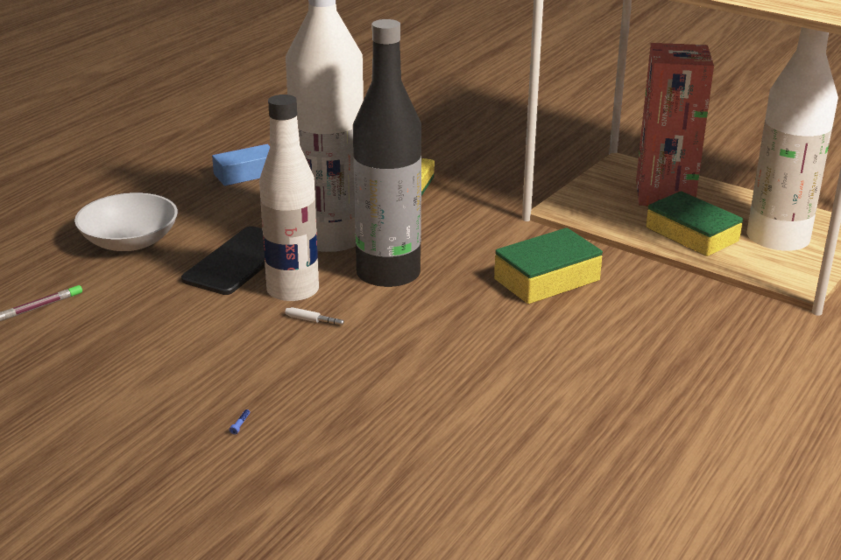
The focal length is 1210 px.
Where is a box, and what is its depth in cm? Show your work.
Location: (674, 120)
Opposite edges: (667, 196), (683, 44)
Size in the image = sqrt((683 - 667)**2 + (196 - 44)**2) = 153 px
True size ~ 19.1 cm
Distance from the camera = focal length * true size / size in the image = 1210 * 19.1 / 153 = 151.1 cm
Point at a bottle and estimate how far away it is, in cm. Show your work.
Location: (387, 170)
Opposite edges: (387, 19), (387, 286)
Size in the image = 286 - 19 = 267 px
True size ~ 30.6 cm
Distance from the camera = focal length * true size / size in the image = 1210 * 30.6 / 267 = 138.7 cm
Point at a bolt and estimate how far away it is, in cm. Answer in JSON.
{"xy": [238, 423], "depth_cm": 115.8}
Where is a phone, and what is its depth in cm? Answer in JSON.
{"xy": [229, 263], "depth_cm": 142.1}
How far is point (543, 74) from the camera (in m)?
1.98
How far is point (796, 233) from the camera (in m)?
1.44
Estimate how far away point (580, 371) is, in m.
1.25
